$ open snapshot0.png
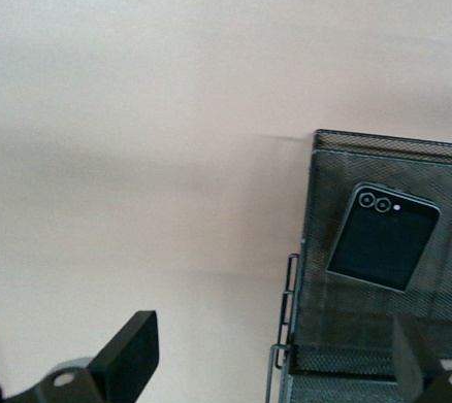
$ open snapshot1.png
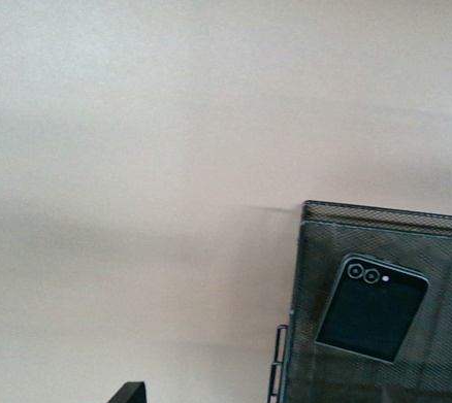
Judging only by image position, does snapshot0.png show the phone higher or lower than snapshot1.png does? higher
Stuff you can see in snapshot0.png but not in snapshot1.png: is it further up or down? down
